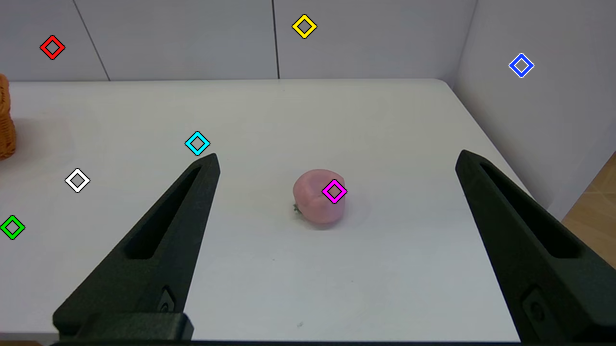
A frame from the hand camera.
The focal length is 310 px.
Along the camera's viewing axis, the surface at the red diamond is 702 millimeters out.
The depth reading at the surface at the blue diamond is 466 millimeters.
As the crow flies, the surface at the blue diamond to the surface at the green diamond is 732 millimeters.
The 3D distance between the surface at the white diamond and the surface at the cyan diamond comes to 178 millimeters.
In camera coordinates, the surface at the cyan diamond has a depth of 520 millimeters.
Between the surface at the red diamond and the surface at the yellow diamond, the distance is 577 millimeters.
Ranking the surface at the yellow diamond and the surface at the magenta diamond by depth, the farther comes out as the surface at the yellow diamond.
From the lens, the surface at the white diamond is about 454 millimeters away.
